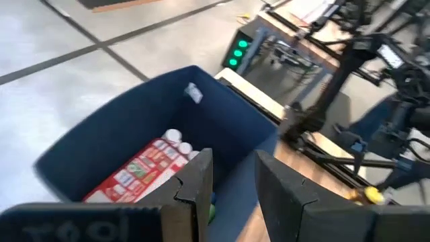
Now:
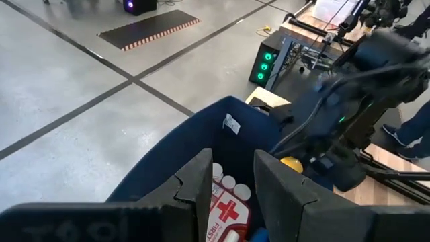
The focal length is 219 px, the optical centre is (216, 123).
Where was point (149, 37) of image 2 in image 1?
[124, 3]
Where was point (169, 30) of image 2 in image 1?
[147, 0]
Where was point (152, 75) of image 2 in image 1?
[121, 44]
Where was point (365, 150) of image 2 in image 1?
[312, 137]
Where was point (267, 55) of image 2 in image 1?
[241, 42]
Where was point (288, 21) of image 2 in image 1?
[265, 11]
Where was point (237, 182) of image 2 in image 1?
[193, 149]
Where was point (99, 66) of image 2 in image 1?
[62, 24]
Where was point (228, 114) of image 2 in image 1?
[191, 83]
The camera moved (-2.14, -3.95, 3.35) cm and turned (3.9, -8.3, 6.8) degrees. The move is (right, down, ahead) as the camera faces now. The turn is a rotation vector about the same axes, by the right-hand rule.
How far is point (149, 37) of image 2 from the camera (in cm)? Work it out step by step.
Match in image 1: (124, 3)
Lens distortion: small
Corrected for the turn = (124, 3) rotated by (-3.9, 8.3, -6.8) degrees = (150, 36)
Shift in x = 150 - 149 = 1 px, too small to triangulate
Estimated depth ≈ 293.4 cm
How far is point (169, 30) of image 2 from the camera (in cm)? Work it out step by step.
Match in image 1: (147, 0)
Lens distortion: small
Corrected for the turn = (147, 0) rotated by (-3.9, 8.3, -6.8) degrees = (170, 29)
Shift in x = 170 - 169 = 1 px, too small to triangulate
Estimated depth ≈ 318.0 cm
